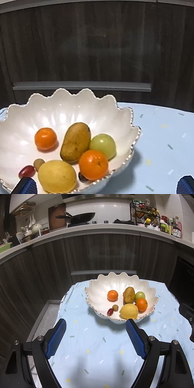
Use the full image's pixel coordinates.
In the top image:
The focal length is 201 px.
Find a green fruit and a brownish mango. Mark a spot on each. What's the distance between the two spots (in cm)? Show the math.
Green fruit: pixel (102, 145), depth ≈ 34.2 cm
Brownish mango: pixel (75, 142), depth ≈ 34.7 cm
Gap in the image plane ≈ 4.9 cm
Depth gap = 34.7 - 34.2 = 0.5 cm
Distance = √(gap in the image plane² + depth gap²) = √(4.9² + 0.5²) = 4.9 cm
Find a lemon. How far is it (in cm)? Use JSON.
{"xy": [57, 176], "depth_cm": 27.6}
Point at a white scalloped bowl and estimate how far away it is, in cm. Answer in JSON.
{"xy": [12, 133], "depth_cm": 38.8}
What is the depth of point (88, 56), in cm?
70.3
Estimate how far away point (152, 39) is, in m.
0.641
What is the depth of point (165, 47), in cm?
65.3
